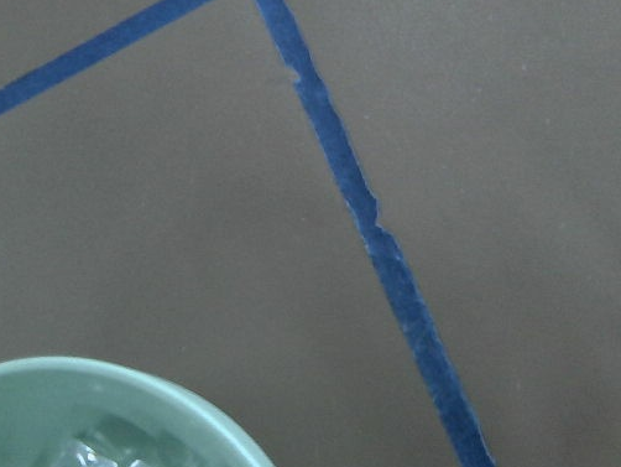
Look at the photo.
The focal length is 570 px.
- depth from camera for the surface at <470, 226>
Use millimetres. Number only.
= 179
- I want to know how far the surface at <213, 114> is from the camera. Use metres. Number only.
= 0.20
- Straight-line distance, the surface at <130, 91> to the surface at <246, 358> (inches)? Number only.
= 4
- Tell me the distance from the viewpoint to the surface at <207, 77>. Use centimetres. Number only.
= 20
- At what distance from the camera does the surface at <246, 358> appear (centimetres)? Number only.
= 18
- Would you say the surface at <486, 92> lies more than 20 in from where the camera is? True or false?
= false
